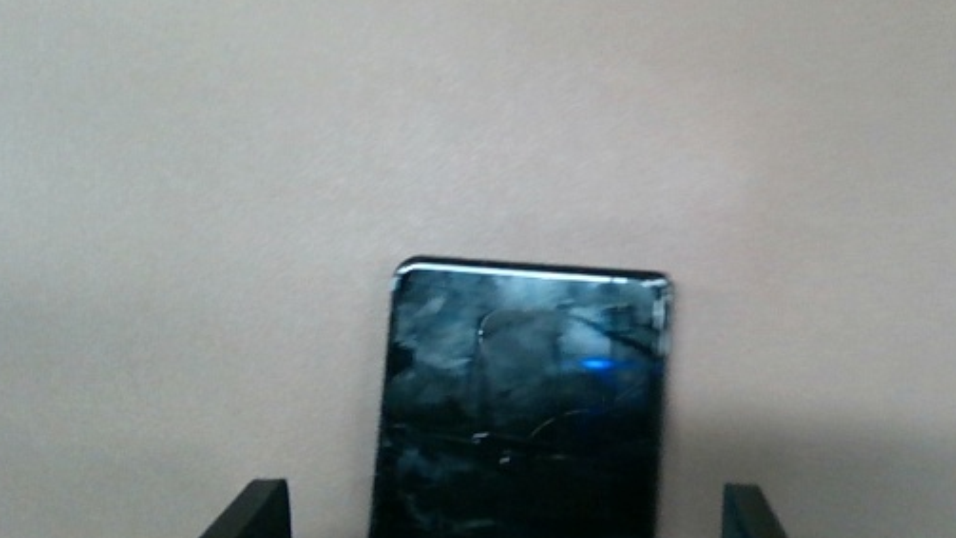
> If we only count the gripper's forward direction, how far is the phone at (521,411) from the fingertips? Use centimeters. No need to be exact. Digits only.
3
